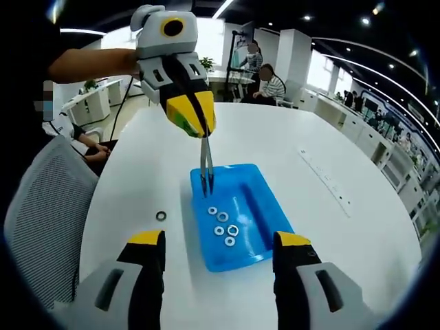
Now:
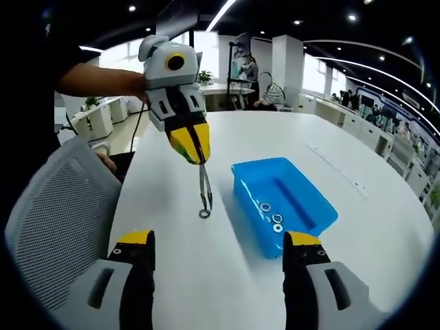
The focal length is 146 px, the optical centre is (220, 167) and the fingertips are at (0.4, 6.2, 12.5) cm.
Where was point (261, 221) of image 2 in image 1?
[211, 232]
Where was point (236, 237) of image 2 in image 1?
[186, 247]
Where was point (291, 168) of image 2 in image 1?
[258, 176]
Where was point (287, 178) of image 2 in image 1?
[254, 185]
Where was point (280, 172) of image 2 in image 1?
[249, 178]
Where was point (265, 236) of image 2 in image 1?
[210, 250]
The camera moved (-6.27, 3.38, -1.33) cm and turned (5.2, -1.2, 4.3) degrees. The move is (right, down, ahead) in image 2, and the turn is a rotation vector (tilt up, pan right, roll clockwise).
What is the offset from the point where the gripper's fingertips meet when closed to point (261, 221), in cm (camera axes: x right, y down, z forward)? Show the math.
Same point in image 1: (211, 232)
Lens distortion: too large to triangulate
Estimated depth ≈ 16.9 cm
Right of the camera ≈ 5.1 cm
Down from the camera ≈ 6.7 cm
Offset = (right, down, depth) - fingertips = (5.1, 6.7, 16.9) - (0.4, 6.2, 12.5) = (4.7, 0.5, 4.4) cm
Would the fingertips close on that exact spot? no
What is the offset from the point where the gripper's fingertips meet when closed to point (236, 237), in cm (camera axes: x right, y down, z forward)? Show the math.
Same point in image 1: (186, 247)
Lens distortion: too large to triangulate
Estimated depth ≈ 19.7 cm
Right of the camera ≈ 2.3 cm
Down from the camera ≈ 10.3 cm
Offset = (right, down, depth) - fingertips = (2.3, 10.3, 19.7) - (0.4, 6.2, 12.5) = (1.9, 4.1, 7.2) cm
Would the fingertips close on that exact spot? no
